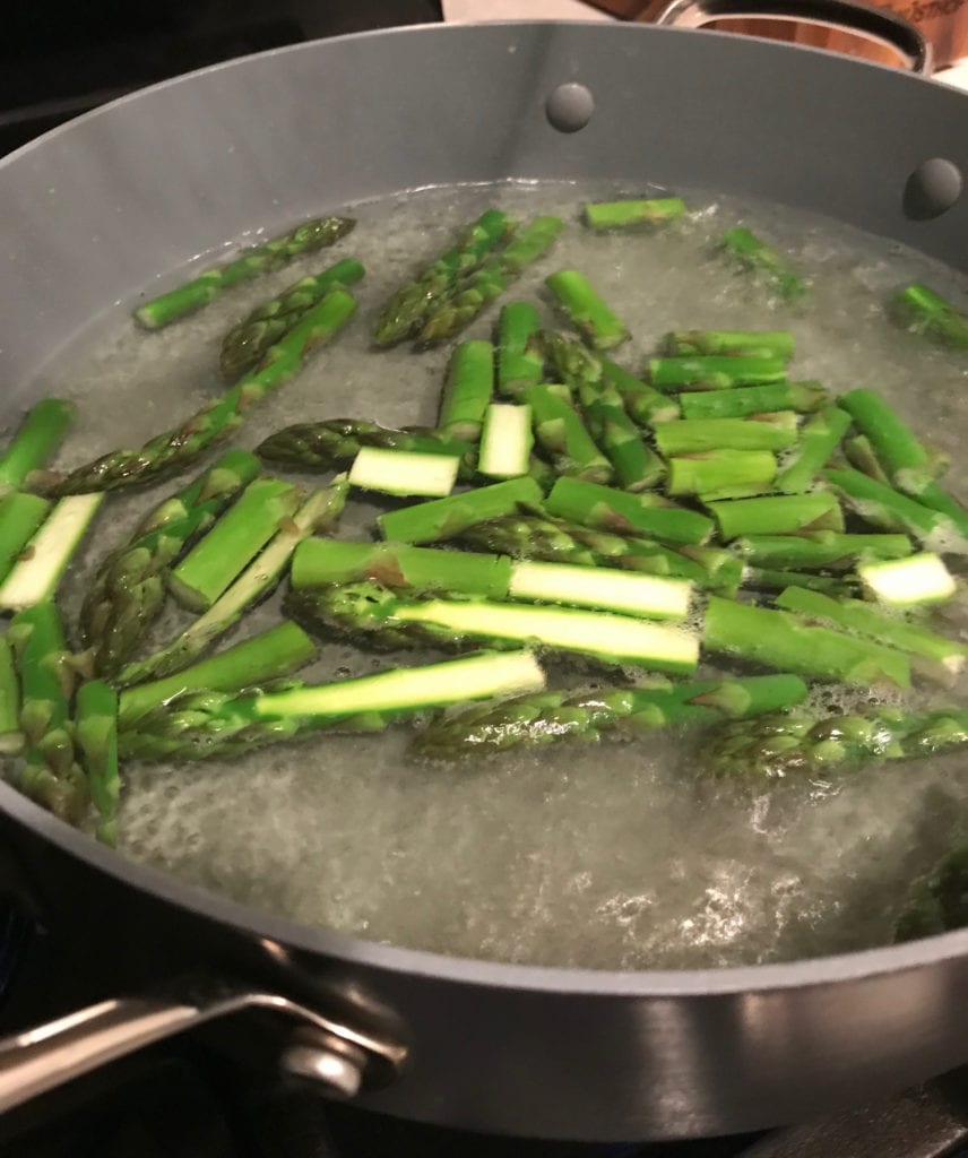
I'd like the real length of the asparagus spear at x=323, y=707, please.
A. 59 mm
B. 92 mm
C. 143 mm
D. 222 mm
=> B
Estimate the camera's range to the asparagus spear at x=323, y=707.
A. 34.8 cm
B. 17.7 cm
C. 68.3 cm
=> A
